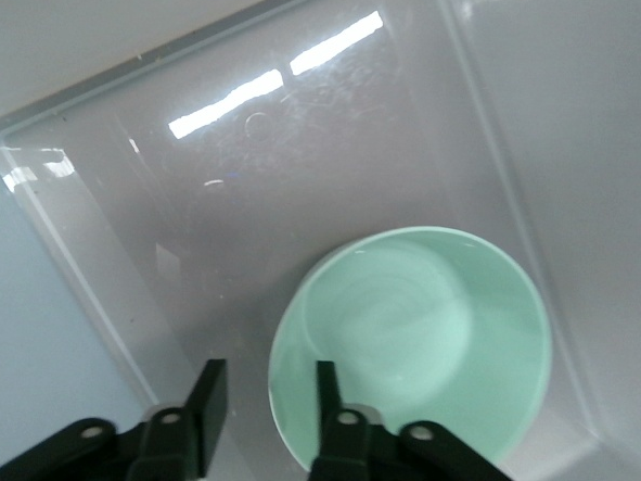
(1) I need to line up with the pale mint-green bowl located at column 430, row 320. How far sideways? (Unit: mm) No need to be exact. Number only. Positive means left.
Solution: -80
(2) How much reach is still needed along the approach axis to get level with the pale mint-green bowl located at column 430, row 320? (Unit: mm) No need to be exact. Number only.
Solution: 58
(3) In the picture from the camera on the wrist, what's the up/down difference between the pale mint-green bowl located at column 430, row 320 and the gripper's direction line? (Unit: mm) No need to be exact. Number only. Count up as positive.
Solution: +7
